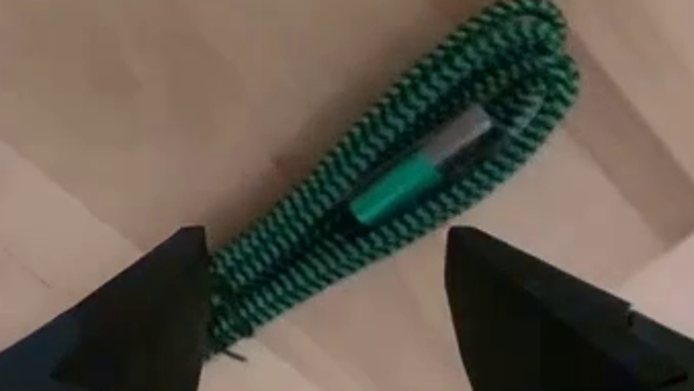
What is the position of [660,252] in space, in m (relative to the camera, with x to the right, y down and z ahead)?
(0.071, 0.013, 0.161)

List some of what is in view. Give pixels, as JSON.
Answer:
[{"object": "dark green cable", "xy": [412, 170]}]

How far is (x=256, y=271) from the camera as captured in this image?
0.138 meters

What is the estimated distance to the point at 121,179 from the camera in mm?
134

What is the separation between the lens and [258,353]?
0.160 metres

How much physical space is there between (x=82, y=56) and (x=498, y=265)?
0.276 feet

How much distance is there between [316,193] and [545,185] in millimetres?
52

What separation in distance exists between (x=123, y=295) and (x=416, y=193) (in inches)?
2.67

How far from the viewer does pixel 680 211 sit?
0.156m

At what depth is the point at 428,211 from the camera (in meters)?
0.132

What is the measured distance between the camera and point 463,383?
0.173 m

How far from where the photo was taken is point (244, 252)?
136 millimetres

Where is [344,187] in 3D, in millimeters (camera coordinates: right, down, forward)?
(-1, -2, 130)

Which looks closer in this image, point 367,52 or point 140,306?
point 140,306

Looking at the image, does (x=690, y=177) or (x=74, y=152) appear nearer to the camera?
(x=74, y=152)

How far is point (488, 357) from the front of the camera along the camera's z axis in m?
0.095

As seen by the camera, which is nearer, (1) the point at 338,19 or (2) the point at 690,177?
(1) the point at 338,19

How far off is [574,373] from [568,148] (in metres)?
0.079
